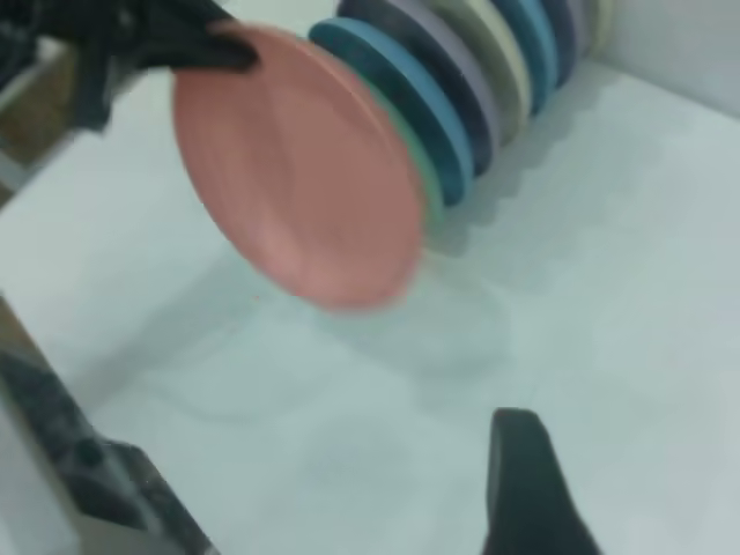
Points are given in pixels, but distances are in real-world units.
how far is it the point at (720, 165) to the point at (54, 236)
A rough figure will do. It comes to 72 cm.
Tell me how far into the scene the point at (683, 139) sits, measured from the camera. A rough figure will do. Estimated at 62 cm.
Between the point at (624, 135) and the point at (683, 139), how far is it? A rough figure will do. Close to 5 cm.
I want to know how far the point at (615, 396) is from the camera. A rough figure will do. About 54 cm.
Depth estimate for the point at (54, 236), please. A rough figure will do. About 86 cm.
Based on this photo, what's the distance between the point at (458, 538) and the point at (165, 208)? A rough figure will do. 49 cm or so.
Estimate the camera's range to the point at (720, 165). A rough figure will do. That's 59 cm.
